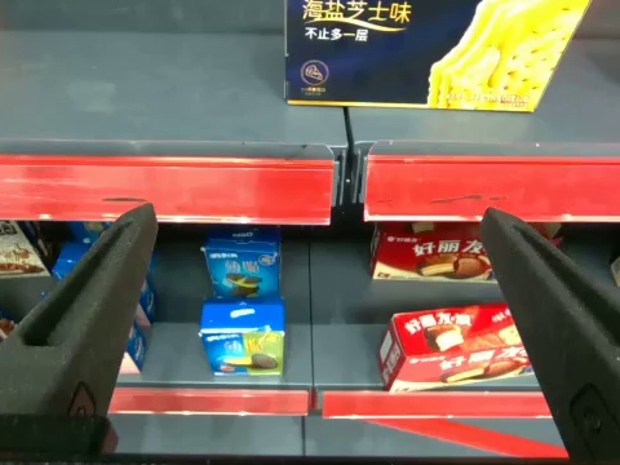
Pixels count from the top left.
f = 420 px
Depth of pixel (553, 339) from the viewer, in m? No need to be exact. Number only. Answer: 0.09
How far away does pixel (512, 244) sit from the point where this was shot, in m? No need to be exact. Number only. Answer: 0.11
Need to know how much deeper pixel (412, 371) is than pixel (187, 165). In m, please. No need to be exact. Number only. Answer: 0.29
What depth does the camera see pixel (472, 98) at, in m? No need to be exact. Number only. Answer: 0.28
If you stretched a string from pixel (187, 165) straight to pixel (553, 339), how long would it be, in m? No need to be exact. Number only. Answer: 0.21
